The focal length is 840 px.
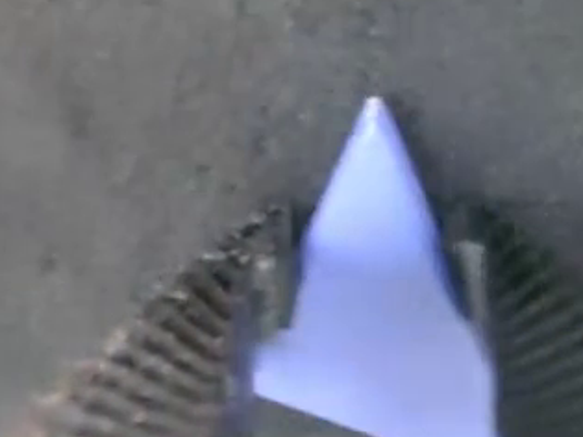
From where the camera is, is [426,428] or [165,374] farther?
[426,428]

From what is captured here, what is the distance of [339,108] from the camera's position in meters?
0.11

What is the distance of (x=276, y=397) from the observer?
12.8cm

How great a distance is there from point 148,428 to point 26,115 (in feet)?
0.14

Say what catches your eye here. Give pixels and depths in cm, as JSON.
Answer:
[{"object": "violet-blue triangle", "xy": [384, 313], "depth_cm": 11.8}]

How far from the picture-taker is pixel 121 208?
0.386ft

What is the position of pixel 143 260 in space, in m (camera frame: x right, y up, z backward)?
(-0.020, -0.006, -0.122)

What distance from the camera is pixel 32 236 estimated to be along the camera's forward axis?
121mm

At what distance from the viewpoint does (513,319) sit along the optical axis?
102mm

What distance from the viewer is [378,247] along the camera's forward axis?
0.370ft

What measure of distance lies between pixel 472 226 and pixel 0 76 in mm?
63

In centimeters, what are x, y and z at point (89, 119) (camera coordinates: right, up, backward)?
(-2.6, 1.3, -11.1)

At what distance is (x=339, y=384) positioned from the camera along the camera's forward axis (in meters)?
0.12

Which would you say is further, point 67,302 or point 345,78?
point 67,302

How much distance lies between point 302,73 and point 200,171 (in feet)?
0.07

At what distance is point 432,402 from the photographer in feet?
0.41

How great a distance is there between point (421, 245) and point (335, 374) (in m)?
0.03
